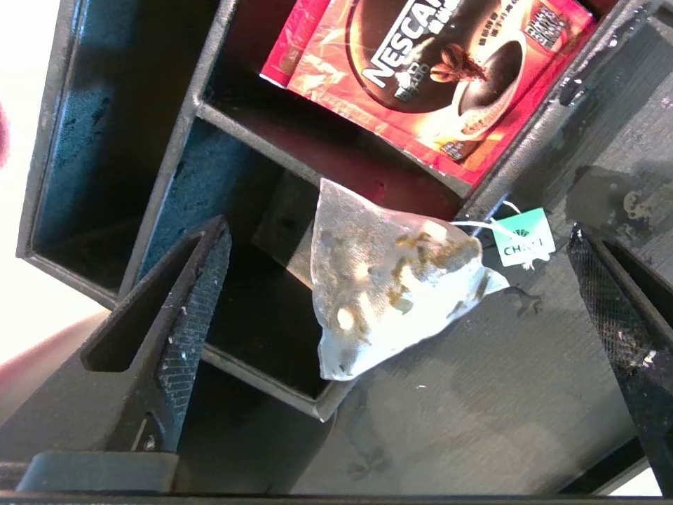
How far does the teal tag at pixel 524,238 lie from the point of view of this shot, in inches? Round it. 7 in or so.
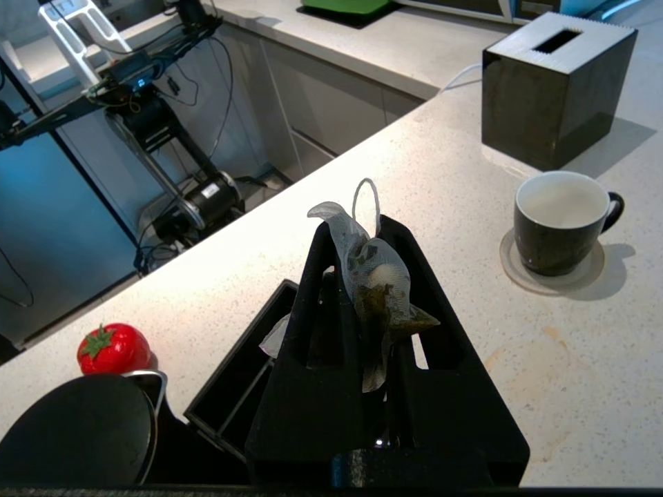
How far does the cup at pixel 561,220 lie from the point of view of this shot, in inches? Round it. 18 in or so.
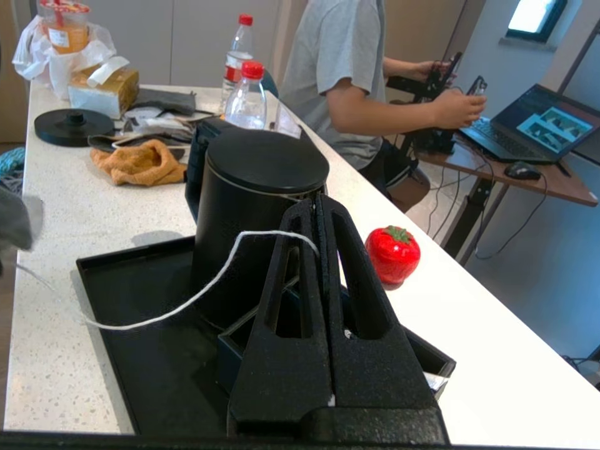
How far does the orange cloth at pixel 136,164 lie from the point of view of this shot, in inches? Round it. 26 in or so.
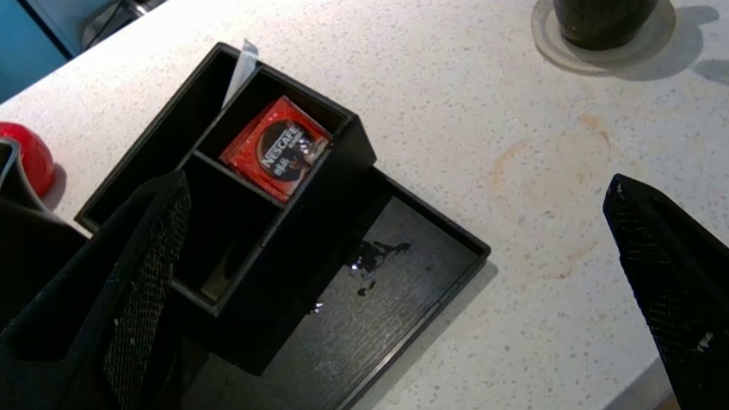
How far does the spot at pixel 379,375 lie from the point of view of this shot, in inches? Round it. 14 in or so.
